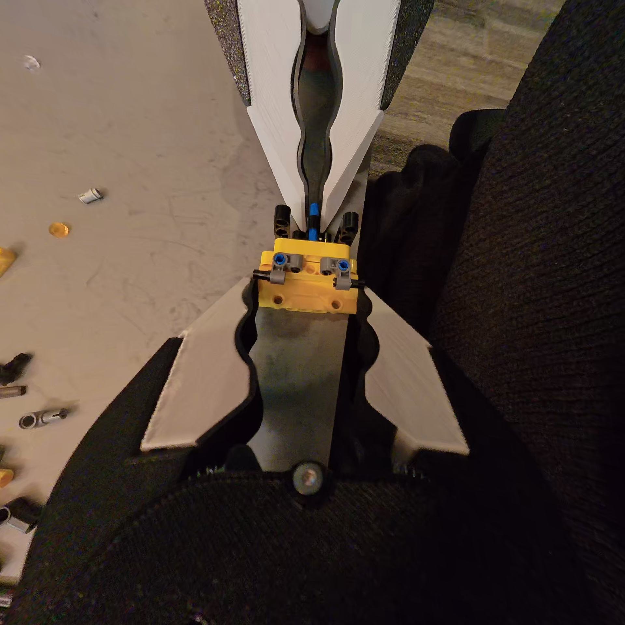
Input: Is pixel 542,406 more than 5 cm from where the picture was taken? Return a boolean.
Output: True
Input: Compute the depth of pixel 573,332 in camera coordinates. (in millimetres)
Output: 122 mm
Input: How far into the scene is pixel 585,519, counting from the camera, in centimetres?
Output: 11.7 cm
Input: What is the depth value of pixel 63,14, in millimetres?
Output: 176 mm
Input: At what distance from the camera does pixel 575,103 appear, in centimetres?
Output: 12.2 cm
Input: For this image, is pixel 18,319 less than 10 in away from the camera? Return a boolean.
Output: True
